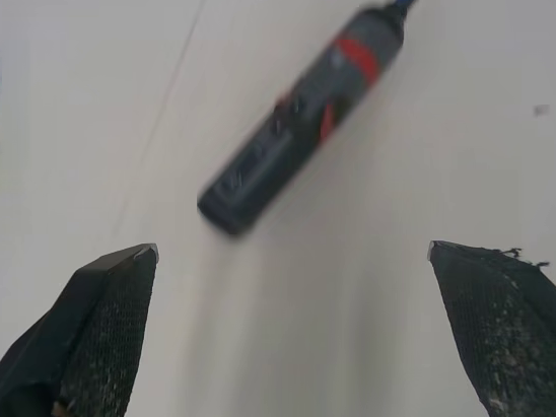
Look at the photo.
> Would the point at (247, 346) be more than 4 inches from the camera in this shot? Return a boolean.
true
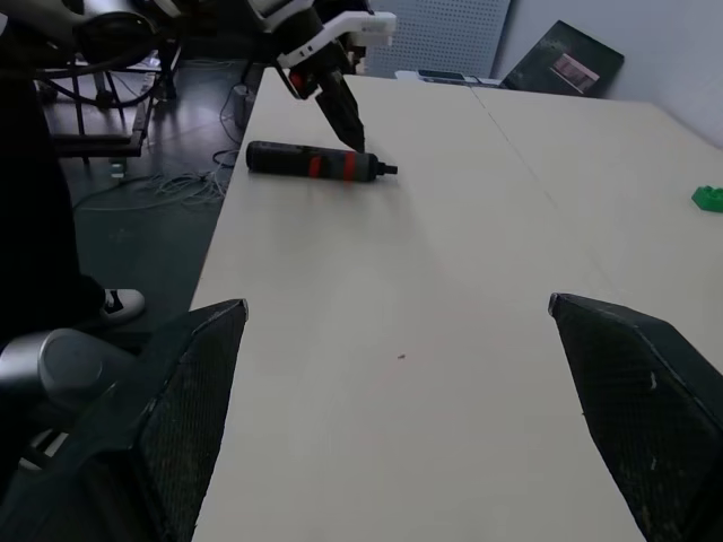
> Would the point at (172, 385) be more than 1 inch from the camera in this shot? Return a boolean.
true
